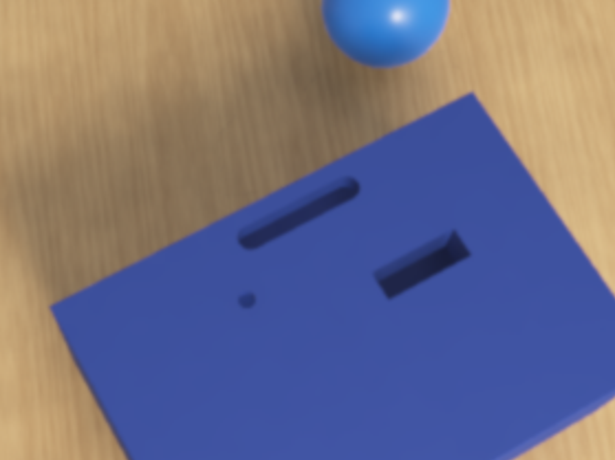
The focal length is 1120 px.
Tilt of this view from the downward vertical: 23°
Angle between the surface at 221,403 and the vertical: 90°
